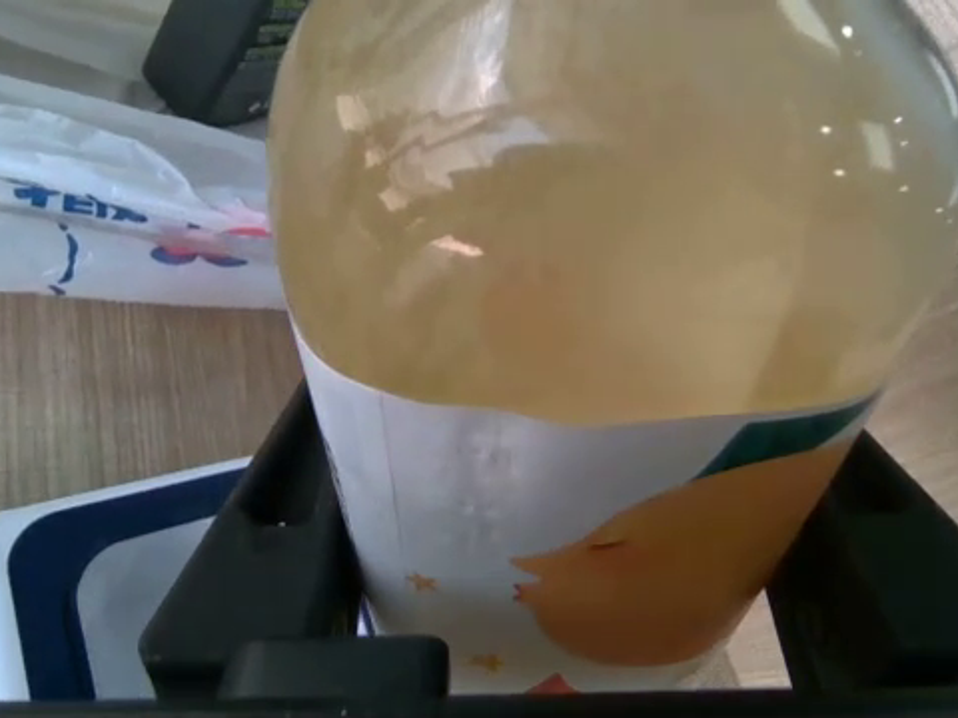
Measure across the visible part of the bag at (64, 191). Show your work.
Real span ≈ 6.3 cm
Edges: (53, 291), (75, 93)
Span in the image = √((75 − 53)² + (291 − 93)²) = 199 px
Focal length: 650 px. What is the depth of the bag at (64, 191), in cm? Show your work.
Distance = focal length × real span / span in the image = 650 × 6.3 / 199 = 20.6 cm
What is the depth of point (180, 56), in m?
0.28
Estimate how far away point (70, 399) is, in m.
0.22
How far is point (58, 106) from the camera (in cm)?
19.8
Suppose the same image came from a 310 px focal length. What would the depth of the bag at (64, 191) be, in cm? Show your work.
Distance = focal length × real span / span in the image = 310 × 6.3 / 199 = 9.8 cm
